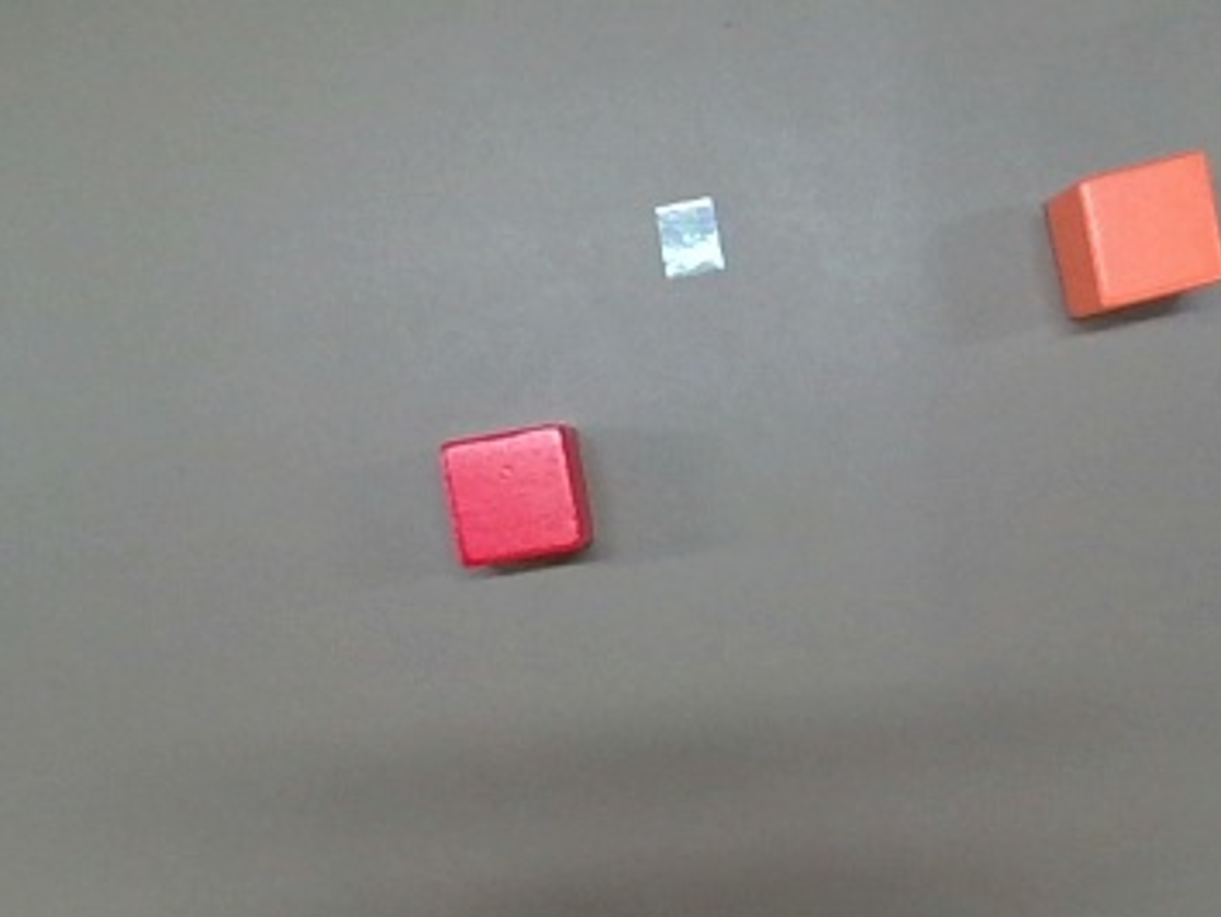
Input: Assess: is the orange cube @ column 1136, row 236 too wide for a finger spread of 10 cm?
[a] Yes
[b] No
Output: [b]
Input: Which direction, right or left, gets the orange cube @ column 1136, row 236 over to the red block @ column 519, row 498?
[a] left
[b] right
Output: [a]
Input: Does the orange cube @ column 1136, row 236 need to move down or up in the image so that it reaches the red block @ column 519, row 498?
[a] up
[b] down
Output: [b]
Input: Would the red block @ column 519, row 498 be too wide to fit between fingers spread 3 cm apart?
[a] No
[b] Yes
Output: [b]
